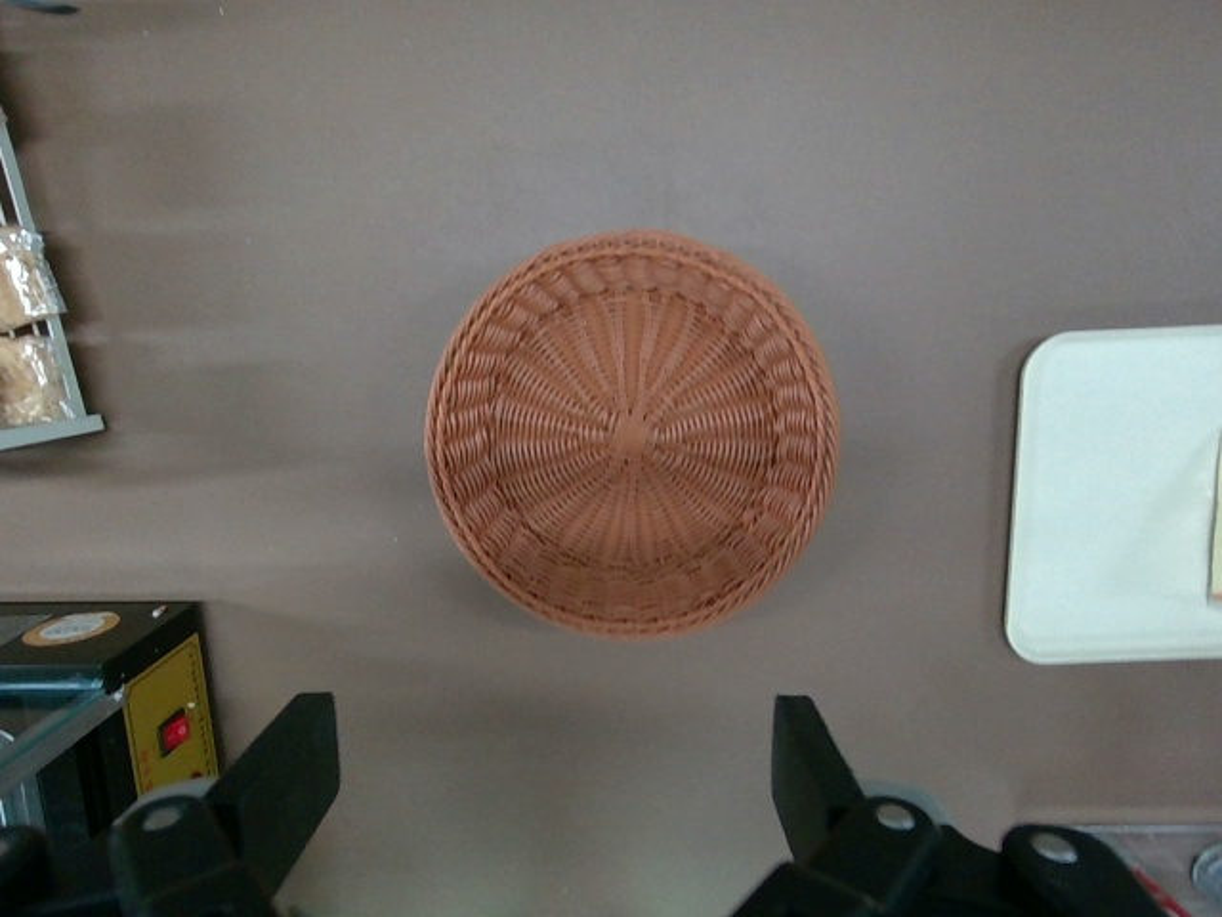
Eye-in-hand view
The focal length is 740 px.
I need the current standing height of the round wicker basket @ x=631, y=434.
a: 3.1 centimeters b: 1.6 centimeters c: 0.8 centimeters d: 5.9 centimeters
d
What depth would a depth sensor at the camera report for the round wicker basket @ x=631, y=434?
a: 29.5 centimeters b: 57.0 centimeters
b
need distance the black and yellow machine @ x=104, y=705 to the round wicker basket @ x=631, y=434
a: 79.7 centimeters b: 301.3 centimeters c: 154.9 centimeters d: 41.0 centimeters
d
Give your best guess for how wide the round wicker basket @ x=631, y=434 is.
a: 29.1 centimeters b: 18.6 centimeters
a
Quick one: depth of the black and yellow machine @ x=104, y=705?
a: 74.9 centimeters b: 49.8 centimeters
b
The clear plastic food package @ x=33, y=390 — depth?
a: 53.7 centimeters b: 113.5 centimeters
a
